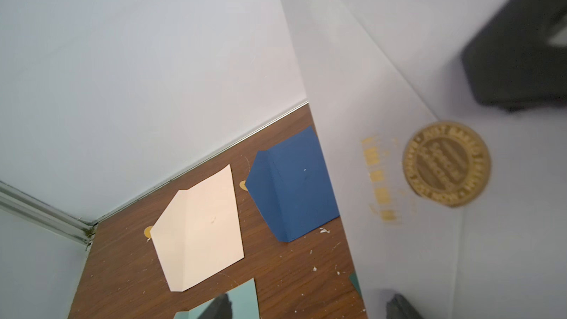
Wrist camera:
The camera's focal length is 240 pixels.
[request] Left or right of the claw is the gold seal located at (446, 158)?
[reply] right
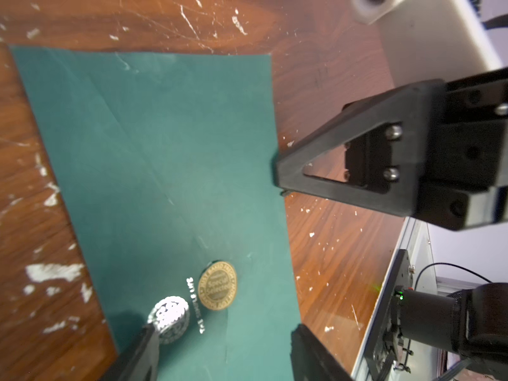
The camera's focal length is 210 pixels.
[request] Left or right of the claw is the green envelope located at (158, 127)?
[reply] left
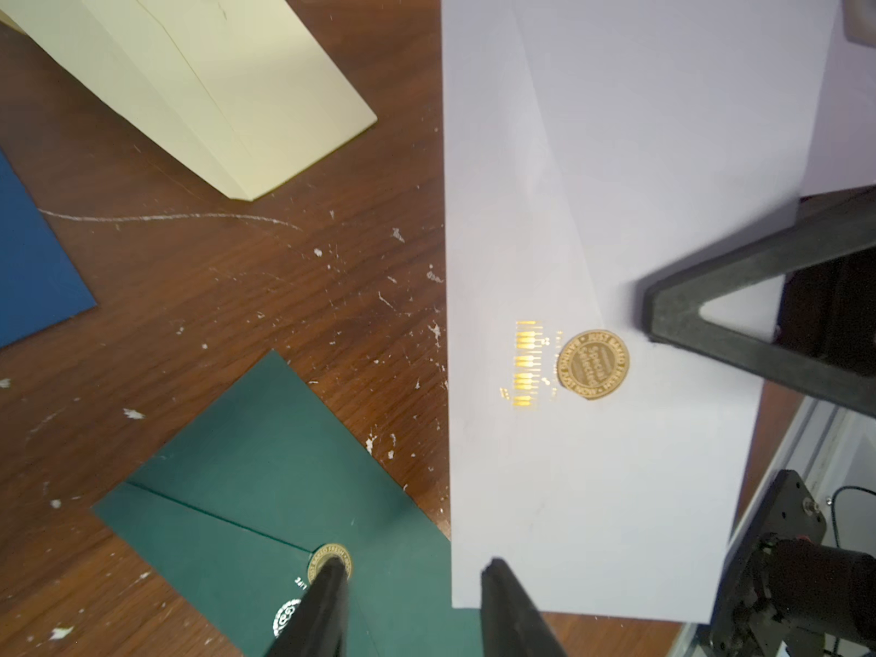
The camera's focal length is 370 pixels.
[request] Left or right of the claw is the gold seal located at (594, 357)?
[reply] right
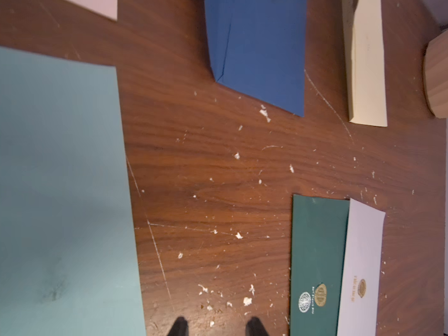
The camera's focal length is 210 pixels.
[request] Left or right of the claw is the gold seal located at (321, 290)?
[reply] right
